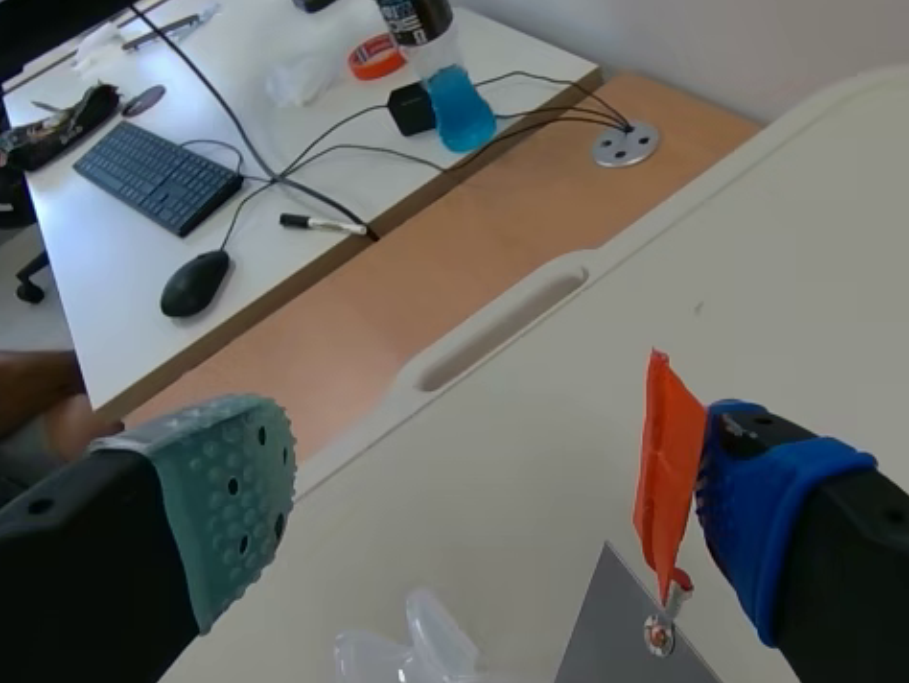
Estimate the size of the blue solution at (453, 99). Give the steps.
Actual span ≈ 9.2 cm
Opposite edges: (439, 70), (477, 147)
Span in the image = √((477 - 439)² + (147 - 70)²) = 86 px
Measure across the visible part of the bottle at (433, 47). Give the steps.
Actual span ≈ 5.6 cm
Opposite edges: (407, 59), (454, 39)
Span in the image = √((454 - 407)² + (59 - 39)²) = 51 px
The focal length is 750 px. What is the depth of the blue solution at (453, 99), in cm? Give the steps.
Distance = focal length · actual span / span in the image = 750 · 9.2 / 86 = 80.2 cm
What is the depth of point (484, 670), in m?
0.27
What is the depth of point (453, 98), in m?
0.85
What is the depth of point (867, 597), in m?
0.09
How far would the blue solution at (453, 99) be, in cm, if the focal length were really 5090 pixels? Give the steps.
Distance = focal length · actual span / span in the image = 5090 · 9.2 / 86 = 544.5 cm
